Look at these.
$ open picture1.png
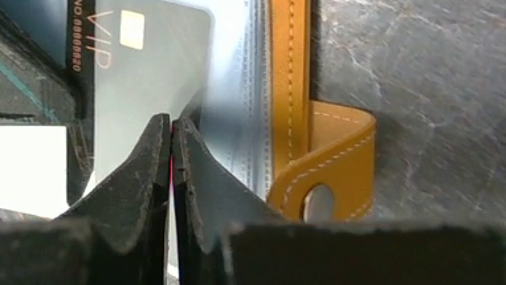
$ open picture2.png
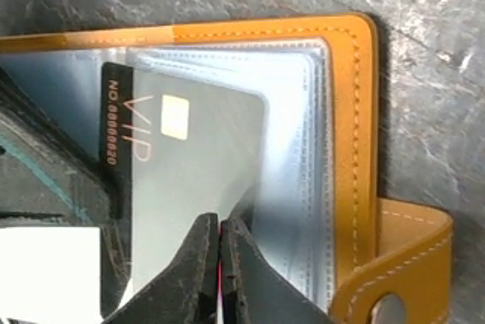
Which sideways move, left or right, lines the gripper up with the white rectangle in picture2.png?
left
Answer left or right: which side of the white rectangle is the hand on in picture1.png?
right
